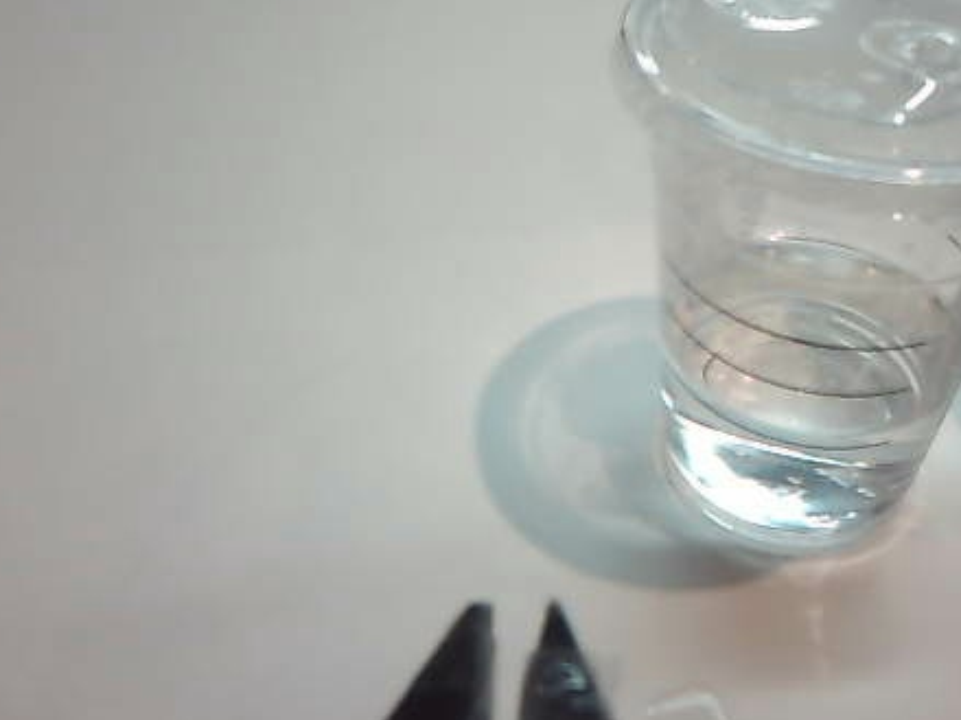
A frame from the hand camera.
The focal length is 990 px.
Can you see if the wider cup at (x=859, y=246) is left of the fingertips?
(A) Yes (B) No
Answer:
B
